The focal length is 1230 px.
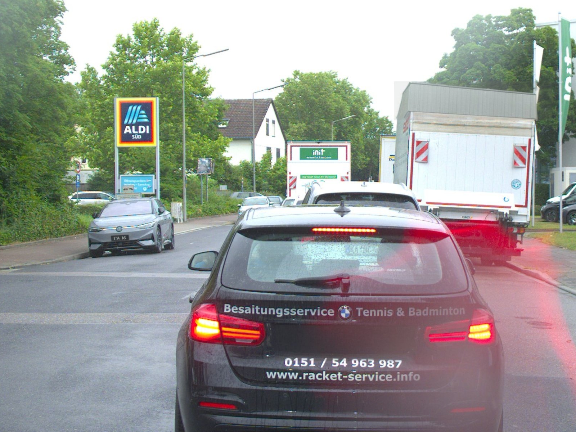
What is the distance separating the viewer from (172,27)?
242ft

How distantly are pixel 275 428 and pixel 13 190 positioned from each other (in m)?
30.0

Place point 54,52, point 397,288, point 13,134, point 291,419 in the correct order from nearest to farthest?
1. point 291,419
2. point 397,288
3. point 13,134
4. point 54,52

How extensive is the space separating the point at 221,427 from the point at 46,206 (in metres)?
31.8

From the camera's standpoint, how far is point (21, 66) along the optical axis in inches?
1392

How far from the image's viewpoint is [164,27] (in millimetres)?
73696

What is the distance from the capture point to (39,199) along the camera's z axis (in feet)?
119

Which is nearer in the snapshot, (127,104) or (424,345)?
(424,345)

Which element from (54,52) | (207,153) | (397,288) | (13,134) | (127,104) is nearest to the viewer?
(397,288)

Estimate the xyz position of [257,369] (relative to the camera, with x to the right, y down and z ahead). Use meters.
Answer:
(-0.15, 0.74, 6.00)

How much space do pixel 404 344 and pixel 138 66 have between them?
67880 millimetres

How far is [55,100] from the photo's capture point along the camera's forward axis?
130 feet

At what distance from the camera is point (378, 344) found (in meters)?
6.04

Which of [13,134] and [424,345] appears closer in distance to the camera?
[424,345]

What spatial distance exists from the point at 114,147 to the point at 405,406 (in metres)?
67.4

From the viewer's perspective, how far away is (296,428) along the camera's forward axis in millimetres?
5881

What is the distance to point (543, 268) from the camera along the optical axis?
25033 mm

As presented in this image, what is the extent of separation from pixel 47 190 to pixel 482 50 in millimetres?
45784

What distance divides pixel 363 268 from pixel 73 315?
9.30 m

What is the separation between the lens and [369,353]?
5980 millimetres

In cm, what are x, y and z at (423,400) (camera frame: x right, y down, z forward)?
(66, 90, 602)

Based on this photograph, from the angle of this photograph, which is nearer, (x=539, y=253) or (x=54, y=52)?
(x=539, y=253)

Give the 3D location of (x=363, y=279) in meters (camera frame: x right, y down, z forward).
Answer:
(0.41, 0.34, 6.65)
